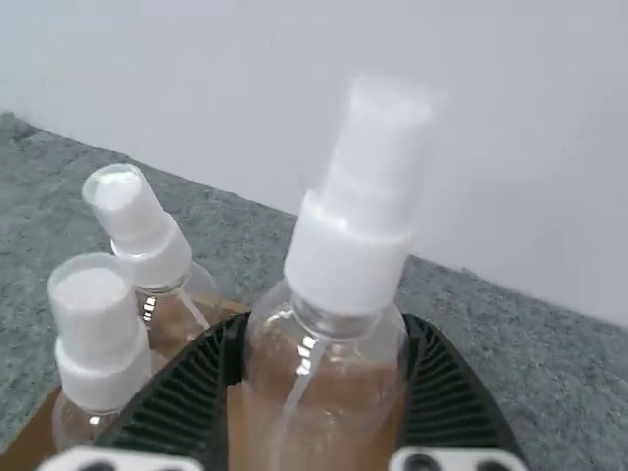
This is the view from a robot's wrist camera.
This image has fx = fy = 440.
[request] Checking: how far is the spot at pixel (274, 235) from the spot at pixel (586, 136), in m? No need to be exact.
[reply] Roughly 0.23 m
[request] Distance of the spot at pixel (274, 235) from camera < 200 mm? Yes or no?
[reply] No
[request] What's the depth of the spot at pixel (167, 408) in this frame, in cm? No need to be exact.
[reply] Roughly 9 cm
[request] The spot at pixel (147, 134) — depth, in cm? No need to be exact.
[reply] Roughly 37 cm
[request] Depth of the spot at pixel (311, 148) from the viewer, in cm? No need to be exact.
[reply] Roughly 33 cm
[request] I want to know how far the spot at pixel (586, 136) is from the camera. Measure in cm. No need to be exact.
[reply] Roughly 27 cm
